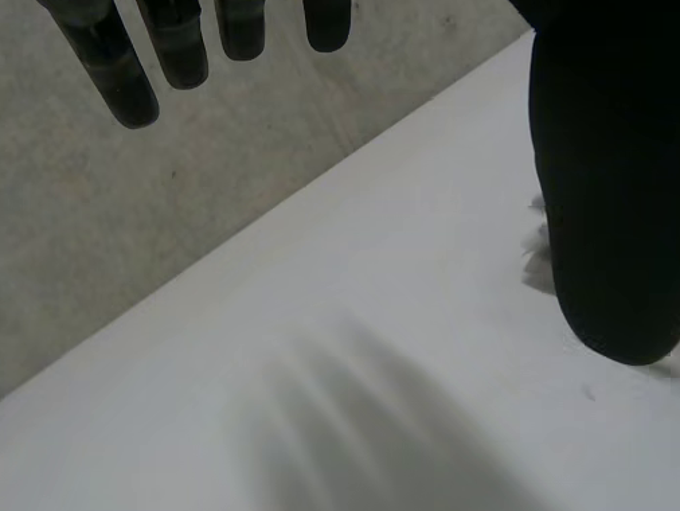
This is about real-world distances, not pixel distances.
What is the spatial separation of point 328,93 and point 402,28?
136 millimetres

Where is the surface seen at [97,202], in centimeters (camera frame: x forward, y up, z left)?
(59.7, 6.0, 27.3)

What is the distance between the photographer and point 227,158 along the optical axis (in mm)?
642

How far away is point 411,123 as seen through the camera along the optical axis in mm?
672

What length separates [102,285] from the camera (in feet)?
2.026

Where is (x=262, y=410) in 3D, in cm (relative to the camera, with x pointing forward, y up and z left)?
(31.3, -9.2, 4.6)

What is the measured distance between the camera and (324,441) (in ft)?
0.867

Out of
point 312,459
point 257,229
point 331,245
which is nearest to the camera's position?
point 312,459

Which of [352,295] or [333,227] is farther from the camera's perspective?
[333,227]

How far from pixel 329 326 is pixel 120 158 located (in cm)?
37.4

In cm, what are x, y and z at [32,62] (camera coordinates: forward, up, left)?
(54.5, 19.9, 31.7)

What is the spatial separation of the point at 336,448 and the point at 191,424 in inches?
5.08

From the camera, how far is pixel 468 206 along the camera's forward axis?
1.308ft

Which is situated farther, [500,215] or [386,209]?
[386,209]

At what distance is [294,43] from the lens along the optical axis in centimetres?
64.4

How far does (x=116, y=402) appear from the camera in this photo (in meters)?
0.428

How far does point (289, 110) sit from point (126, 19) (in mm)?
204

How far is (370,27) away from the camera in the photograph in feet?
2.219

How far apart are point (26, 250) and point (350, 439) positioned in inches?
19.08

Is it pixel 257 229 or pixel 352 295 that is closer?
pixel 352 295

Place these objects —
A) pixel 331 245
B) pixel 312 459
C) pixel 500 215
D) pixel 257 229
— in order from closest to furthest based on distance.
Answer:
pixel 312 459, pixel 500 215, pixel 331 245, pixel 257 229

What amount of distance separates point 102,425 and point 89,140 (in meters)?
0.324

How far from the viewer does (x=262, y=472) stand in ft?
0.882
